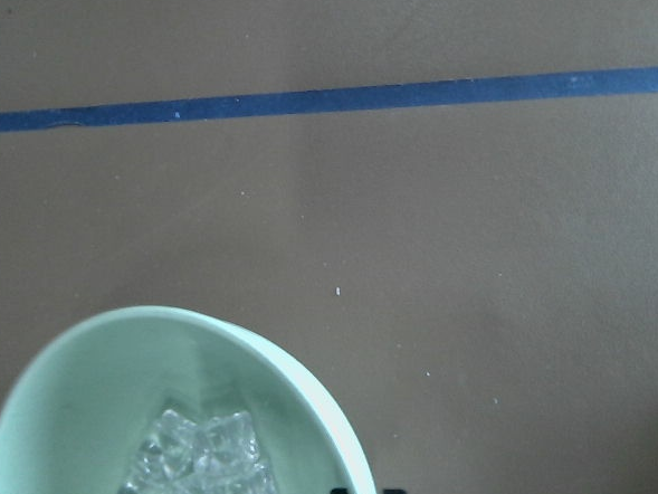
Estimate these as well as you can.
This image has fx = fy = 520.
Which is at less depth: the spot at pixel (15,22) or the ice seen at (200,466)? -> the ice seen at (200,466)
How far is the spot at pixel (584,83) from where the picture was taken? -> 20.1 cm
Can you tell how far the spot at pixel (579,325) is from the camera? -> 19.1 cm
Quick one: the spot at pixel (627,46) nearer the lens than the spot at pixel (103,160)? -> yes
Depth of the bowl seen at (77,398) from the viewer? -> 19.6 cm
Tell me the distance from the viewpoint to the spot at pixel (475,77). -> 20.8 cm
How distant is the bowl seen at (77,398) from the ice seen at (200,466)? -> 5.3 cm
